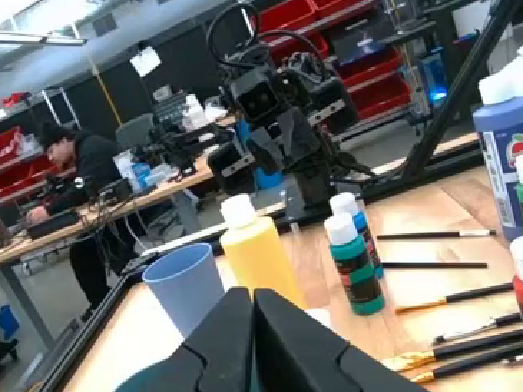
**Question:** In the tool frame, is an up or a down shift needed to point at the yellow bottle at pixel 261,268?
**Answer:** Down.

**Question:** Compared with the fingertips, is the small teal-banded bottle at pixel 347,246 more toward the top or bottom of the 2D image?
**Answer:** Top.

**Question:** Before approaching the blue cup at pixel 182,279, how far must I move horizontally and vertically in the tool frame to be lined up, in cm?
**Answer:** 3.9 cm left, then 14.9 cm down.

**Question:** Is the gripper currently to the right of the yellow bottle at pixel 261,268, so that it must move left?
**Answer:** No.

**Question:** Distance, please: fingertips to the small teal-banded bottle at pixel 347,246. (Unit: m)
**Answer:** 0.349 m.

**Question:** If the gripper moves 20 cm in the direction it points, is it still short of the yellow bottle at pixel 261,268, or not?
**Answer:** Yes.

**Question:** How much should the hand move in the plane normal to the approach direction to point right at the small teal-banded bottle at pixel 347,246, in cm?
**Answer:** 11.8 cm right, then 10.7 cm down.

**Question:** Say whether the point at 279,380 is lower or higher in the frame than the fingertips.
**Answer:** Lower.

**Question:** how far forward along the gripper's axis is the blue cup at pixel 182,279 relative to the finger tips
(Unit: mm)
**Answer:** 325 mm.

